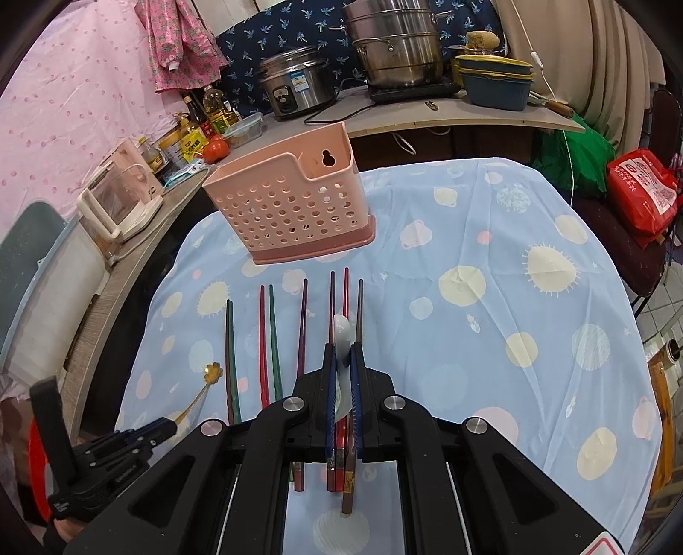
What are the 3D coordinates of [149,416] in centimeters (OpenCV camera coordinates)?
(-26.9, 18.0, 26.0)

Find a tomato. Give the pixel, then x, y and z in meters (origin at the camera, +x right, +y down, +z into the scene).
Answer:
[216, 150], at (-0.420, -0.452, 0.717)

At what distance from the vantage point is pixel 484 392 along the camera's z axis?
0.608 ft

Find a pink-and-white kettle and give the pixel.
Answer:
(120, 192)

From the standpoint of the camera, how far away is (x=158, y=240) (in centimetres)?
47.9

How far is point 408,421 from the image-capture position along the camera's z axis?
6.6 centimetres

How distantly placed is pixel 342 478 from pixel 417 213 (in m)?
0.315

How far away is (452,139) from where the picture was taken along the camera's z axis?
0.618 meters

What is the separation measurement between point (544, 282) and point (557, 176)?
687 mm

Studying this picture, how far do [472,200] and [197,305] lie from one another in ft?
1.405

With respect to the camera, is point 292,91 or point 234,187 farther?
point 292,91

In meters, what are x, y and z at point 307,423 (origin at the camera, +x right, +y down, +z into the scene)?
(-0.011, 0.041, 0.071)

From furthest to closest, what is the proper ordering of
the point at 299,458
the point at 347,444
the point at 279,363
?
1. the point at 279,363
2. the point at 347,444
3. the point at 299,458

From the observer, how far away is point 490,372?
0.193m

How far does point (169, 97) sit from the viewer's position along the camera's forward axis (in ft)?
2.457

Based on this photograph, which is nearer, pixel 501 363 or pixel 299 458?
pixel 299 458

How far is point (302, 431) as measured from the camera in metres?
0.068

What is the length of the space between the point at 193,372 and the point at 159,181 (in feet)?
2.698

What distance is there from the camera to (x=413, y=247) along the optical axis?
0.305 metres
